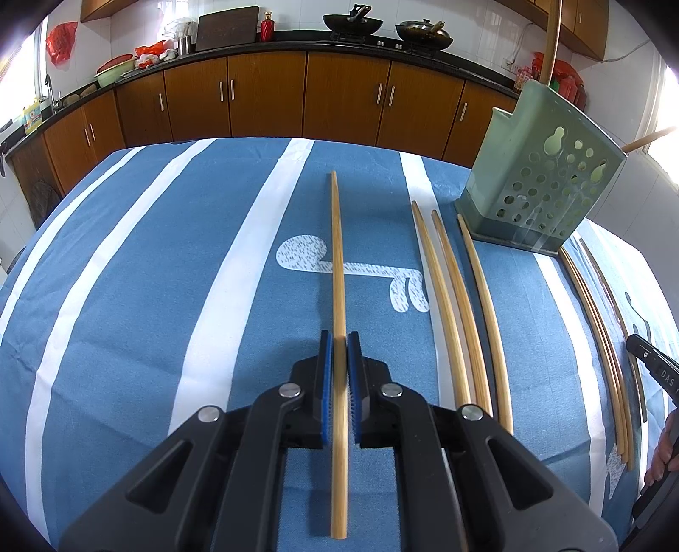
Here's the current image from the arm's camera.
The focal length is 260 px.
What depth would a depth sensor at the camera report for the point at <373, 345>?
about 0.136 meters

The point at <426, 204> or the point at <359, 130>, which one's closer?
the point at <426, 204>

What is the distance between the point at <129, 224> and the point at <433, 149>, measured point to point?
about 1.427 meters

